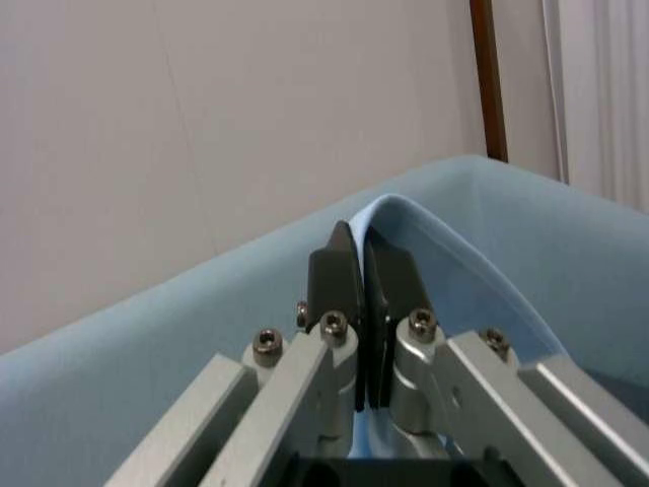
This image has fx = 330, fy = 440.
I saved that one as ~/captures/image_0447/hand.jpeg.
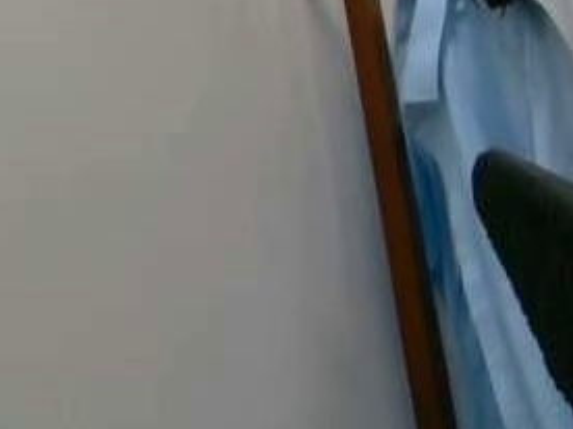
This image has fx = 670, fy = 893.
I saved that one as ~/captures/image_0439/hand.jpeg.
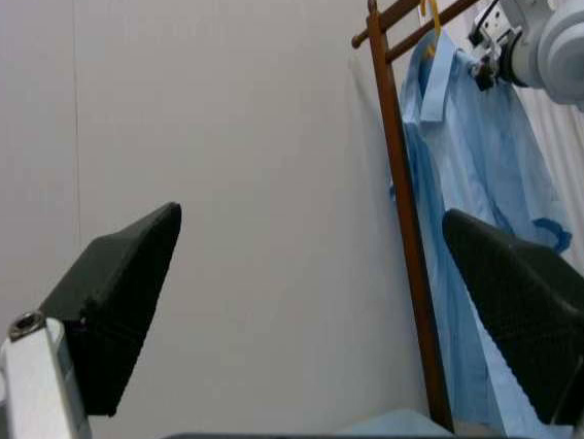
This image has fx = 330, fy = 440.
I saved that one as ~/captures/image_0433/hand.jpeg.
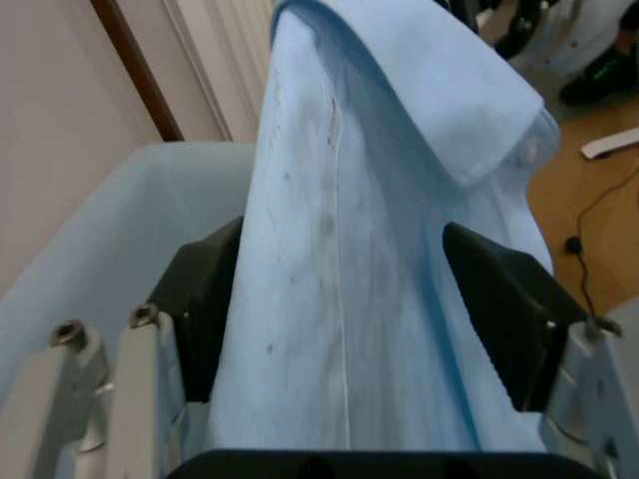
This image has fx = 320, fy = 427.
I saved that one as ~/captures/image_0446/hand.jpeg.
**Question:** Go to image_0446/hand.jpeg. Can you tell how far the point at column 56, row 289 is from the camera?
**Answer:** Roughly 18.8 inches.

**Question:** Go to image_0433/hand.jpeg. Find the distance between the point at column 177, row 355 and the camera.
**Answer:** The camera is 22.7 inches from the point at column 177, row 355.

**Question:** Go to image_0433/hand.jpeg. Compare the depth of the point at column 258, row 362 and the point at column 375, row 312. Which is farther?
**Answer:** The point at column 375, row 312 is further away.

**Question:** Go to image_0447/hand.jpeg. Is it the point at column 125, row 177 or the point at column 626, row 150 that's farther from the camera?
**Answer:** It would be the point at column 626, row 150.

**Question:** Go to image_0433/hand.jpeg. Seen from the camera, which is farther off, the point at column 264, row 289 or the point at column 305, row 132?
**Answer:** I'd go with the point at column 305, row 132.

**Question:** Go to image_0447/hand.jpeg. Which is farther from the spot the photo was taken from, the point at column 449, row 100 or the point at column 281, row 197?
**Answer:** The point at column 449, row 100 is more distant.

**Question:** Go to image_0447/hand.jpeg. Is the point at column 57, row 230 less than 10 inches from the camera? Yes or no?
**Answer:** No

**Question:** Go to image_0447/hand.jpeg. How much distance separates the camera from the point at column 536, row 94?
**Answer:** Somewhere near 40.7 inches.

